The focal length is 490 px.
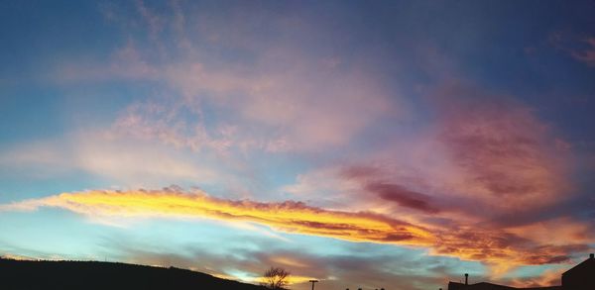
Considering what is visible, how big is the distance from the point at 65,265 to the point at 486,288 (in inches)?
2581

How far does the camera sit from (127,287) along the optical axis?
234 feet

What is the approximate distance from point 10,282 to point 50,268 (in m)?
10.6

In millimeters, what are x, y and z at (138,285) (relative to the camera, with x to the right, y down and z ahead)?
(-23774, 21033, 73625)

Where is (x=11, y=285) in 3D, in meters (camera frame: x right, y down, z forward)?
(-35.71, 17.58, 61.53)

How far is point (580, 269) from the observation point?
219 feet

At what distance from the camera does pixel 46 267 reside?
73.6 m

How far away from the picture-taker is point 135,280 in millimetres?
76250

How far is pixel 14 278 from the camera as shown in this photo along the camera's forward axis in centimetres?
6531

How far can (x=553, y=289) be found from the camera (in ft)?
231

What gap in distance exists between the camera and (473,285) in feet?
260

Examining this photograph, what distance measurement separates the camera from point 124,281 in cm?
7450

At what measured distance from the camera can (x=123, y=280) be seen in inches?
2950

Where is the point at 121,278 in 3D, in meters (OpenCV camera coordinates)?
(-27.07, 20.59, 75.81)
